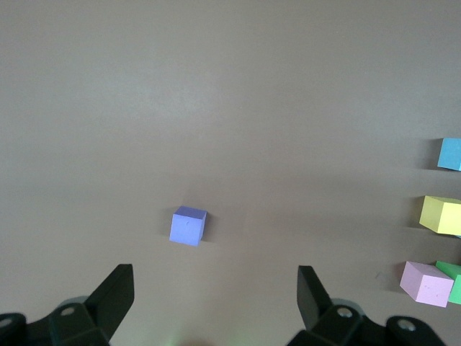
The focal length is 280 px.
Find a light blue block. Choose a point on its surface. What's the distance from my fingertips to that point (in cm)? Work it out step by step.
Where the fingertips would meet: pixel (215, 281), depth ≈ 16.4 cm
Light blue block: pixel (450, 153), depth ≈ 54.7 cm
Ahead = object depth − fingertip depth = 54.7 − 16.4 = 38.3 cm
Right of the fingertips ≈ 44.1 cm
Down from the fingertips ≈ -10.8 cm
Straight-line distance = √(ahead² + right² + down²) = √(38.3² + 44.1² + (-10.8)²) = 59.4 cm
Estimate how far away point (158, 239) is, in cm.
64.1
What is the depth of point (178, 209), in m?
0.627
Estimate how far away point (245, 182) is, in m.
0.605
